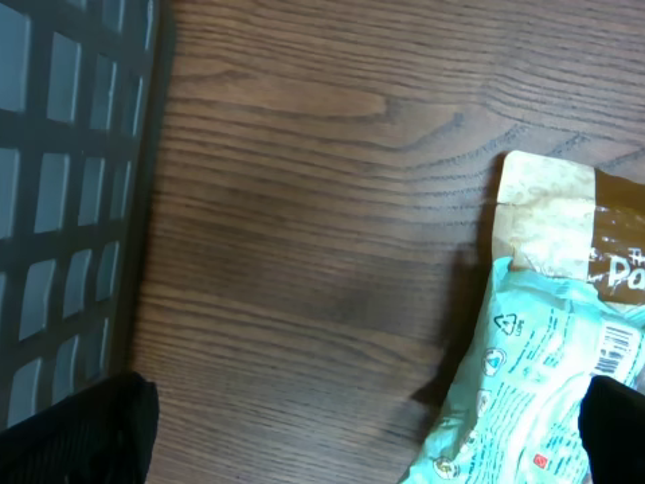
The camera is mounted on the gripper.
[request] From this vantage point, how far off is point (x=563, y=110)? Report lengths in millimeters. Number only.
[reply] 210
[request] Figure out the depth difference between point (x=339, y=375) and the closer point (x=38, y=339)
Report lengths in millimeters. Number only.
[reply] 84
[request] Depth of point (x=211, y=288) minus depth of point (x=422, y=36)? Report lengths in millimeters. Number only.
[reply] 33
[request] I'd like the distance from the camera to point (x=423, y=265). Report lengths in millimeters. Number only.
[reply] 230
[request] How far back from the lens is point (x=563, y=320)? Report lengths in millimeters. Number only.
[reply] 173
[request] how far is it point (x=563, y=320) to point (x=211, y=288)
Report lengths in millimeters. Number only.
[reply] 179
